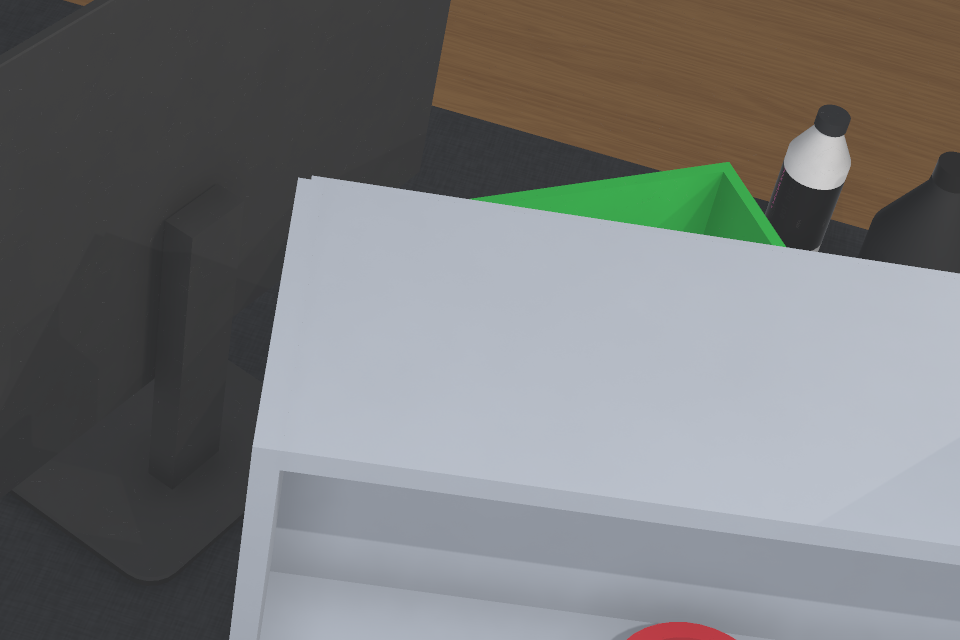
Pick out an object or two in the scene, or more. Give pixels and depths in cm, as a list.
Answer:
- bottle [811,181]: 182.2 cm

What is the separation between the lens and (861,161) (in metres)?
3.262

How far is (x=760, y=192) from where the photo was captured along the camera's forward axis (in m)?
3.166

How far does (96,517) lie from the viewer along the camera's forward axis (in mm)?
1541

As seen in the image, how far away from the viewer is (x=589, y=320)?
911 millimetres

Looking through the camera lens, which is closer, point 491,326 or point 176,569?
point 491,326

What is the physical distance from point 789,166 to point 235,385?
548mm

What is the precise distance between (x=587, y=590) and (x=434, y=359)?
32.0 centimetres

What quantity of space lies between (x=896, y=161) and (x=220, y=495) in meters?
1.956

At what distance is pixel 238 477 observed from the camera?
159.1 cm

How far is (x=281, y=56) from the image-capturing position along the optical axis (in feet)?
4.631

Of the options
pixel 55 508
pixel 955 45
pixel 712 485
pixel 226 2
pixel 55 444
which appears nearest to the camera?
pixel 712 485

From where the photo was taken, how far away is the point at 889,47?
3.500 m

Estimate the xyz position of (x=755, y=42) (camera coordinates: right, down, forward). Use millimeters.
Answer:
(472, -475, 3448)

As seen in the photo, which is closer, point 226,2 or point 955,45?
point 226,2

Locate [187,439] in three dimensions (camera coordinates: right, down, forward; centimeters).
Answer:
(-22.5, 9.2, 154.7)

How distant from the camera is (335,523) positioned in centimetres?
112.3

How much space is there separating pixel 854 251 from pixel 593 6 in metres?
1.606
